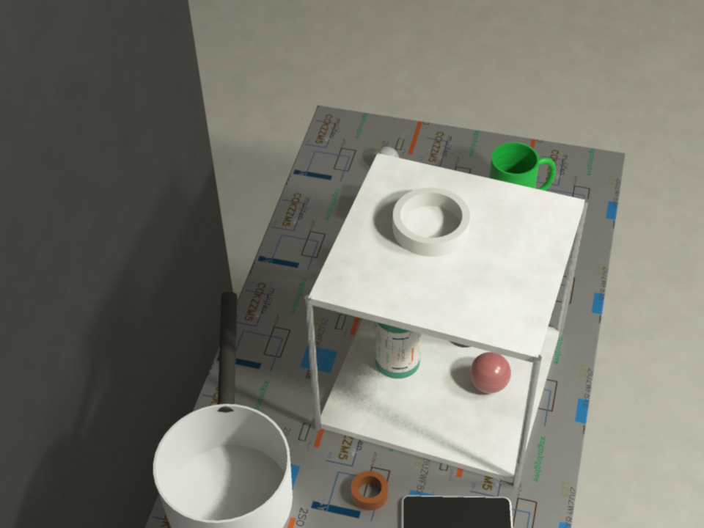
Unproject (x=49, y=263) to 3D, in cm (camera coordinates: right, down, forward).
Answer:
(-41.5, -0.1, 157.5)

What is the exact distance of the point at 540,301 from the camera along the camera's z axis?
4.419 feet

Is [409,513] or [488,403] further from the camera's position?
[488,403]

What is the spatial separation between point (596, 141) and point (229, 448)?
5.856 feet

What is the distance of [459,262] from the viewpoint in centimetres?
138.8

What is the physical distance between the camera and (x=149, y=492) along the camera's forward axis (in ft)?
7.129

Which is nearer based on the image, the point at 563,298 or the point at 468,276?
the point at 468,276

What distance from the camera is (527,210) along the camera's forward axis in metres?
1.442

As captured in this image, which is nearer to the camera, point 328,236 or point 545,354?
point 545,354

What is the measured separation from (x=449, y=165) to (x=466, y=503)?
63.1cm

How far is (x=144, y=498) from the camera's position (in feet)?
7.065

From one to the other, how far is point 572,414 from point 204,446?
502 mm

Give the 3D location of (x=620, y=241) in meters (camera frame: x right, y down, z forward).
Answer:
(0.653, -0.054, 2.795)

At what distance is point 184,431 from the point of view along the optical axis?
148.5 centimetres

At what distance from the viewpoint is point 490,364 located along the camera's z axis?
154.8 cm

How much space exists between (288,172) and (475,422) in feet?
5.006

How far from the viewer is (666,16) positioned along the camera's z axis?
3.371 meters
